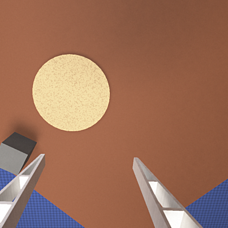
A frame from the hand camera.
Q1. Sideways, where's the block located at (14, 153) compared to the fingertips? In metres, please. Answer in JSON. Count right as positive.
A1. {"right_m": -0.098}

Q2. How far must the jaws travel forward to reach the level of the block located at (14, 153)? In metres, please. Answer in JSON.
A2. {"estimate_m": 0.076}

